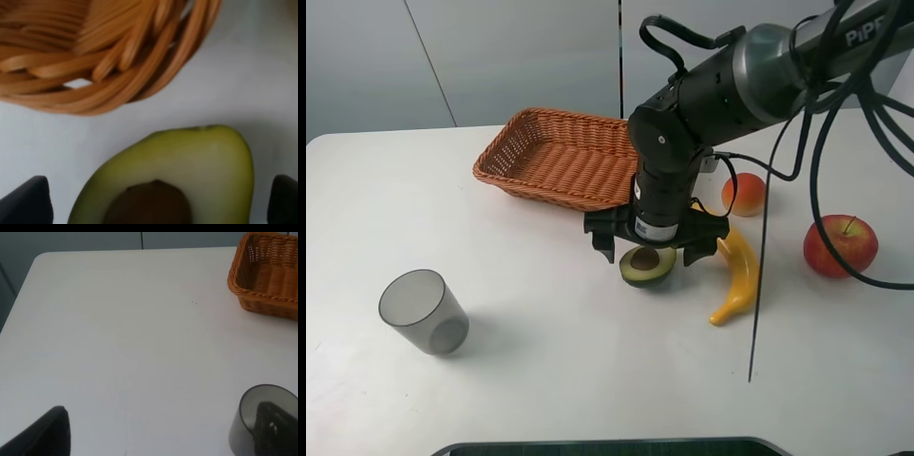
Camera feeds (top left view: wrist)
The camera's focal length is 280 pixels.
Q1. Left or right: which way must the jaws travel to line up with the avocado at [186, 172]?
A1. right

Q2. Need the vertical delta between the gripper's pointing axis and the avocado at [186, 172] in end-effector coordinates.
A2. up 0.8 centimeters

